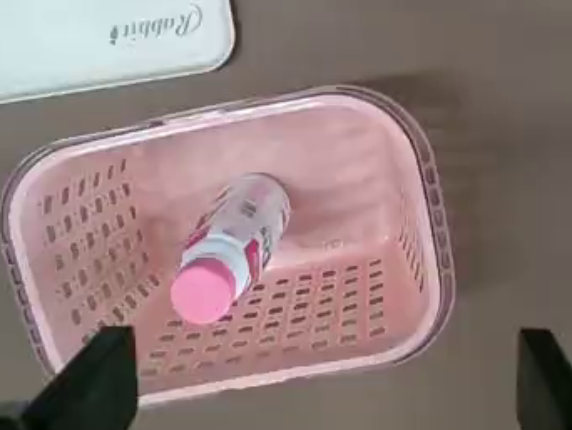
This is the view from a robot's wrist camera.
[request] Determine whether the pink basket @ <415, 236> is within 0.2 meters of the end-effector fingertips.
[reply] No.
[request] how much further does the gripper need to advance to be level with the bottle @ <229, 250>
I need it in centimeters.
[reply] Approximately 27.0 centimeters.
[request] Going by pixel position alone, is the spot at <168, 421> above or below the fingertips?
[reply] The spot at <168, 421> appears below the fingertips in the photo.
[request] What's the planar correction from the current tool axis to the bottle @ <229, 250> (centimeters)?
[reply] The alignment correction needed for the bottle @ <229, 250> in the gripper's frame is 8.7 centimeters to the left and 6.6 centimeters down.
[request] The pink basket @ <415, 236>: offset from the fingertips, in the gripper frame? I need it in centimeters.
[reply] The gripper should go 3.9 centimeters to the right, 6.7 centimeters down and 30.9 centimeters forward.
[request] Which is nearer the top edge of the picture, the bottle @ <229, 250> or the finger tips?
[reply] The bottle @ <229, 250> is nearer the top of the picture than the finger tips.
